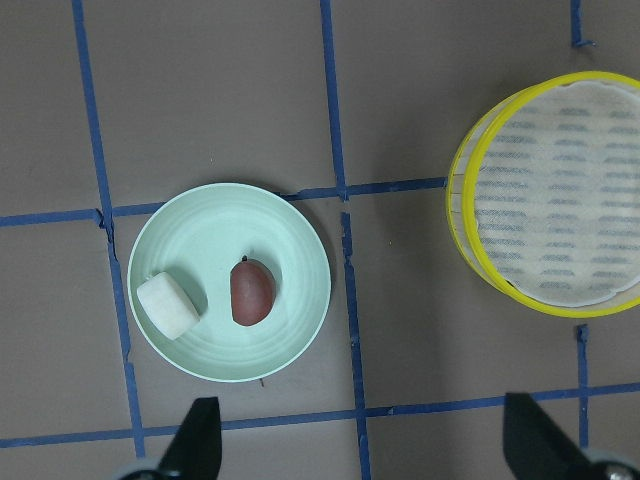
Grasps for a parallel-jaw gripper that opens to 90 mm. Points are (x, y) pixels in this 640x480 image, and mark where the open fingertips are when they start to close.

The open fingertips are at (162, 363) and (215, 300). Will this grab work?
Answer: Yes

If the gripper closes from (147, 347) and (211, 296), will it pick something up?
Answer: Yes

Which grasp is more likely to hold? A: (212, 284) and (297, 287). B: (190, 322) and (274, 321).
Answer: A

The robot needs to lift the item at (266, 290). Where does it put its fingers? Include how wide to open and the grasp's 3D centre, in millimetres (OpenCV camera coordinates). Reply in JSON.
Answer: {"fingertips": [[224, 287], [285, 287]], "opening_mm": 61, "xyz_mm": [-68, 46, 465]}

